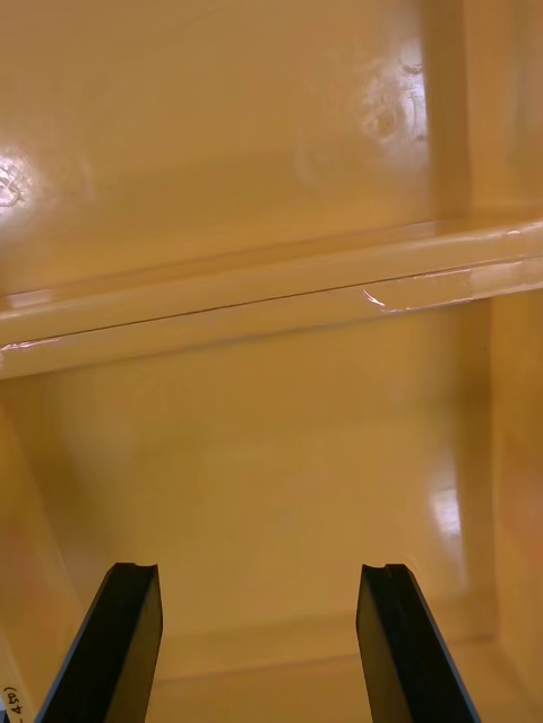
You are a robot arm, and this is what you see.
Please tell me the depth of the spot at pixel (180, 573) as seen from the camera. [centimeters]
31.2 cm
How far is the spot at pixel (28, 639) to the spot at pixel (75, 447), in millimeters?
115 mm
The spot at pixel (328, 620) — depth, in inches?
12.9 in
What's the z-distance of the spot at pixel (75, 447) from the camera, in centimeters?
28.4 cm
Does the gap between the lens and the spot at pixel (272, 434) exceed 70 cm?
no
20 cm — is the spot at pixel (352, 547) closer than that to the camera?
no
